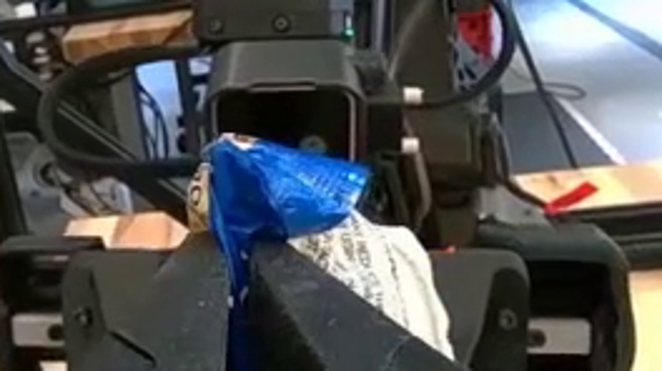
Operator: Distance of point 109,292 from the lens? Give it in millimeters. No need to be exact.
Robot: 219
Operator: Distance of point 580,337 from the lens? Give it in millimeters. No need to be exact.
Robot: 252
Operator: Distance of point 357,116 from the lens? Give it in millimeters. No need to be exact.
Robot: 244
Operator: Distance of point 583,26 from the lens? Give it in millimeters. No need to be exact.
Robot: 3799
Operator: Distance of point 41,36 from the lens? Give it in millimeters. No need to be exact.
Robot: 1746
Operator: Distance of point 535,181 from the lens? Give it in millimeters. No need to be exact.
Robot: 803
Operator: how far away is point 282,181 from the camera in this shot
Give it in millimeters. No need to be exact.
Robot: 110
